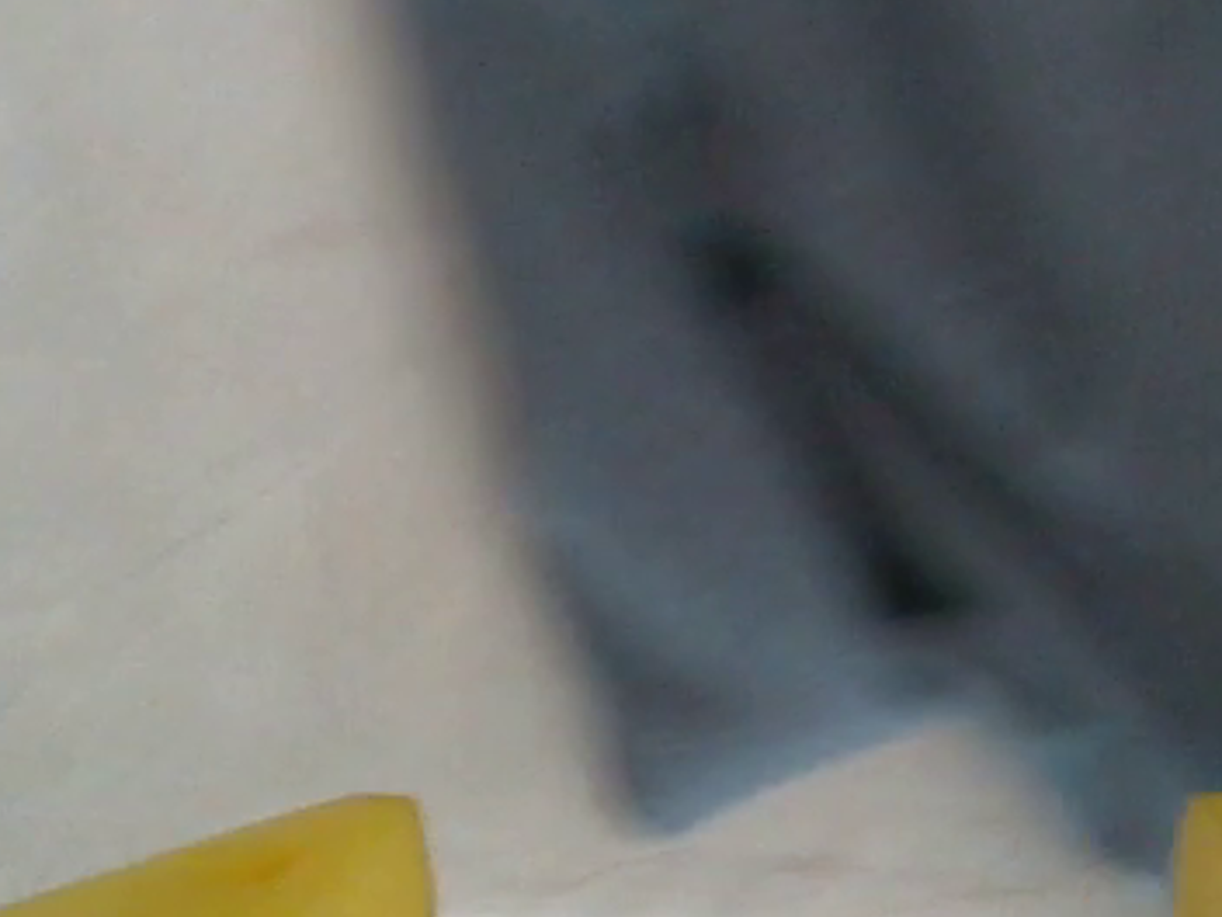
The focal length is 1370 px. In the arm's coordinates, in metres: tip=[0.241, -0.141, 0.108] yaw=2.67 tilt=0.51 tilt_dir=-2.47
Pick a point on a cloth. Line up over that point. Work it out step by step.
Cloth: at (1178, 95)
Going straight down, the gripper lands at: (639, 613)
Gap right in the image ≈ 0.081 m
Gap up in the image ≈ 0.075 m
Image right, in the arm's axes = (cos(yaw), sin(yaw)) = (cos(2.67), sin(2.67)) = (-0.891, 0.454)
Image up, in the arm's axes = (-sin(yaw), cos(yaw)) = (-0.454, -0.891)
Move = gap right × image right + gap up × image up = 0.081 × (-0.891, 0.454) + 0.075 × (-0.454, -0.891) = (-0.106, -0.030) m
New position = tip + move = (0.241, -0.141) + (-0.106, -0.030) = (0.135, -0.171) m
Length of the move = √((-0.106)² + (-0.030)²) = 0.110 m
Already lined up (within 0.02 m)? 0.110 ≥ 0.02, so no
